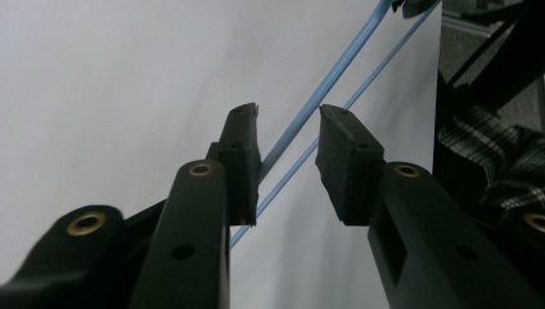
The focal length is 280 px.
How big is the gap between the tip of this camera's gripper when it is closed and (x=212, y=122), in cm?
15.2

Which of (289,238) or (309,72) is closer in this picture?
(289,238)

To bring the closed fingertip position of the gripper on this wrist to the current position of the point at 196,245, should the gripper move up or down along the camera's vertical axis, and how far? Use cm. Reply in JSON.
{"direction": "down", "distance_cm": 2.1}

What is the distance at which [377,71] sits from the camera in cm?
28.0

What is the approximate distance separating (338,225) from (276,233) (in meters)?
0.050

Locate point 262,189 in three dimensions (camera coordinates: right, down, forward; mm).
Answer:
(-8, 29, 229)

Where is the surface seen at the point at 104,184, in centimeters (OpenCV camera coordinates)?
(-13.4, 2.4, 22.1)

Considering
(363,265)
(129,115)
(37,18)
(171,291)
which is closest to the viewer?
(171,291)

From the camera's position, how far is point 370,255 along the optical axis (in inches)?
8.55

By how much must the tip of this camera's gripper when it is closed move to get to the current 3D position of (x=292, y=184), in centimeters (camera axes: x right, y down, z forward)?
(1.2, 3.0, 12.5)

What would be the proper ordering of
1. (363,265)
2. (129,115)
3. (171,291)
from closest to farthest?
(171,291) < (363,265) < (129,115)

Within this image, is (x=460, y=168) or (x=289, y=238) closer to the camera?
(x=289, y=238)

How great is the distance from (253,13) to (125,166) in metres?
0.199

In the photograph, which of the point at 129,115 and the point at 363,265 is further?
the point at 129,115

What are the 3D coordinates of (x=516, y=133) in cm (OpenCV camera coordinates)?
(23.9, -2.1, 27.2)

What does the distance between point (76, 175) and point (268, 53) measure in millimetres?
200

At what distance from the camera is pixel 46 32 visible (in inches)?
10.45

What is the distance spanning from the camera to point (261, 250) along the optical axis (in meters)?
0.213

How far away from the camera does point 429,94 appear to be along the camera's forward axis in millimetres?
275

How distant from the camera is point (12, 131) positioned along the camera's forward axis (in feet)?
0.754

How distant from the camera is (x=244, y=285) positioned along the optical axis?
20.4 cm

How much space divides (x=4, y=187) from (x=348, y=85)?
30.2 cm

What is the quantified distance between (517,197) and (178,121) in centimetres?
30.9

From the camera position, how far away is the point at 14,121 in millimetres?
233

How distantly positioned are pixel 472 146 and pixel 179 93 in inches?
11.13

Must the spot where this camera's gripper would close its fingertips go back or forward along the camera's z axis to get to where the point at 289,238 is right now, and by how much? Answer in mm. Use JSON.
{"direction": "forward", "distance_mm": 110}

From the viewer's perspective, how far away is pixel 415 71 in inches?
11.15
